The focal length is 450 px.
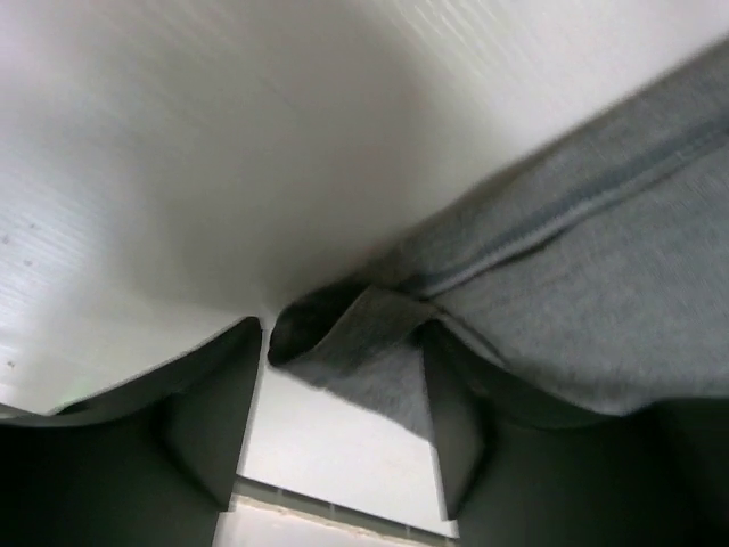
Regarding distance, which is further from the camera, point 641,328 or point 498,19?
point 641,328

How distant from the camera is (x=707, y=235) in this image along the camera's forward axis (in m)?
0.118

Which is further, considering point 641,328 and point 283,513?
point 283,513

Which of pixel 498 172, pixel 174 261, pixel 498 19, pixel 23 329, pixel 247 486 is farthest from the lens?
pixel 247 486

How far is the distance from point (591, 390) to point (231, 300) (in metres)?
0.142

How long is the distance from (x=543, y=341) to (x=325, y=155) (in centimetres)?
10.0

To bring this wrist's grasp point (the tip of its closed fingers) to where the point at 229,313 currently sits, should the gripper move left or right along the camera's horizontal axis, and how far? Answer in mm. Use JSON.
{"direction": "left", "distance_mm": 39}

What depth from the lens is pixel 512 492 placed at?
0.061 metres

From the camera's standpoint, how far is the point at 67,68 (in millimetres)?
93

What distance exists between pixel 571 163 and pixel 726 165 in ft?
0.117

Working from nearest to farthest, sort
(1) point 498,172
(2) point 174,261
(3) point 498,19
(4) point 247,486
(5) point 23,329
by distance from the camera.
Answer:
1. (3) point 498,19
2. (1) point 498,172
3. (2) point 174,261
4. (5) point 23,329
5. (4) point 247,486

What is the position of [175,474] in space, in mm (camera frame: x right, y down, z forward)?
(-33, 36, 82)

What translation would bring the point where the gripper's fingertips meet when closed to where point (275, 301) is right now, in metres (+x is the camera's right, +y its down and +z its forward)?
(-0.022, -0.009, 0.000)

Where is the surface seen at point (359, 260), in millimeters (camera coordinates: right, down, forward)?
(1, -5, 134)

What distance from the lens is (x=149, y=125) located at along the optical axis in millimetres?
103

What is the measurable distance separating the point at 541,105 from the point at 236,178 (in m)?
0.073

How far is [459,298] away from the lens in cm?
14.0

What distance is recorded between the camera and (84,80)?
0.311 ft

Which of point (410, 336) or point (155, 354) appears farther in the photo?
point (155, 354)

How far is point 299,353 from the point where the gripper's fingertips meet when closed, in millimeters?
17

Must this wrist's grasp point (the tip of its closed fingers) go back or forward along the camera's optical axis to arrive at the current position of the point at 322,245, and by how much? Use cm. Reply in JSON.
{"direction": "back", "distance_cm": 2.0}

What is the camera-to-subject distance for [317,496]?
31.6cm

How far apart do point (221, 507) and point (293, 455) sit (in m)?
0.155

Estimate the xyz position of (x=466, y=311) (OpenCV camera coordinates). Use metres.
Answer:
(0.036, 0.011, 0.145)

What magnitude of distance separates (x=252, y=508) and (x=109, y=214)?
0.894ft

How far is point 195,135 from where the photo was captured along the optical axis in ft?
0.341

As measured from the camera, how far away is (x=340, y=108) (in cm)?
9.8
